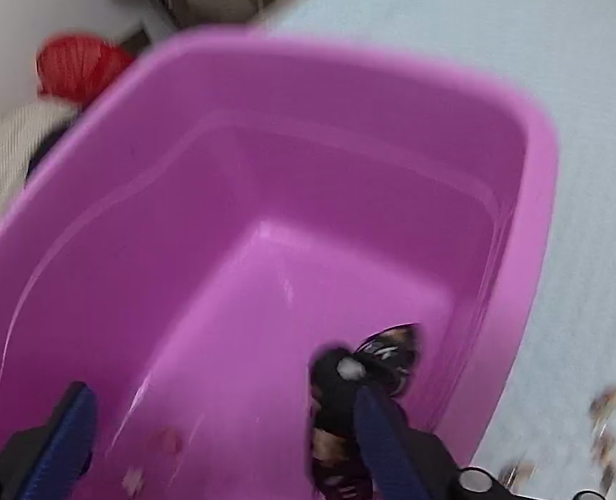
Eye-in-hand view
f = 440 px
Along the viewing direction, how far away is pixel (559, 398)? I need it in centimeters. 27.6 centimeters
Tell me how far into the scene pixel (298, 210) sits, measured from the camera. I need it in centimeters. 36.4 centimeters
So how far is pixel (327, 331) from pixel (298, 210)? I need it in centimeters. 10.2 centimeters
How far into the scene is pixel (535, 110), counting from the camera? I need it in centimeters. 18.0 centimeters
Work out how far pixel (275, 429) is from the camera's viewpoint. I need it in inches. 11.9 inches
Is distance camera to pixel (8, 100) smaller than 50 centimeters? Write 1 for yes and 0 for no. 0
